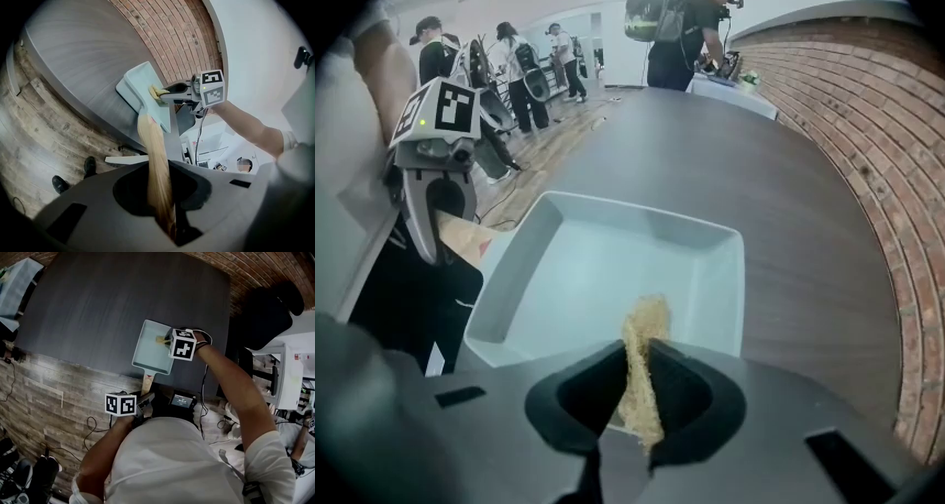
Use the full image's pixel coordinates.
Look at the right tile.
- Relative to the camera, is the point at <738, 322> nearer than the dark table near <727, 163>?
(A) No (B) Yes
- B
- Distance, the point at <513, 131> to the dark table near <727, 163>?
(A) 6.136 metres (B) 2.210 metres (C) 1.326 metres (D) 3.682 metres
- D
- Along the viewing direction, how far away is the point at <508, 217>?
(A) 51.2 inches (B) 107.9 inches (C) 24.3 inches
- A
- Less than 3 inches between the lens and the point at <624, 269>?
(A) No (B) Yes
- A
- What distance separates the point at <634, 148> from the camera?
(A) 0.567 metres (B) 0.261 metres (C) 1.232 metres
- B
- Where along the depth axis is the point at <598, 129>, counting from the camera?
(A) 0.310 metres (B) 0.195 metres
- A
